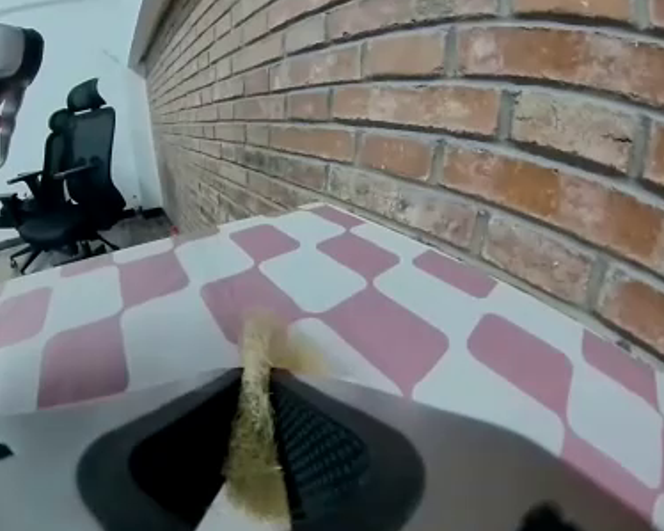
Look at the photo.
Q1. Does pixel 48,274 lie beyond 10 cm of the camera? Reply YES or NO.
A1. YES

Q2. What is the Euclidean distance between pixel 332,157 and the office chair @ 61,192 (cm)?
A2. 195.3 cm

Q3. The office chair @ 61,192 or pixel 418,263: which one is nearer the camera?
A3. pixel 418,263

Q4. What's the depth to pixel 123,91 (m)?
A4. 1.551 m

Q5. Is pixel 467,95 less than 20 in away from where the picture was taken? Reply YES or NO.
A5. YES

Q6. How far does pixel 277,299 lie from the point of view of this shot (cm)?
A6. 22.3 cm

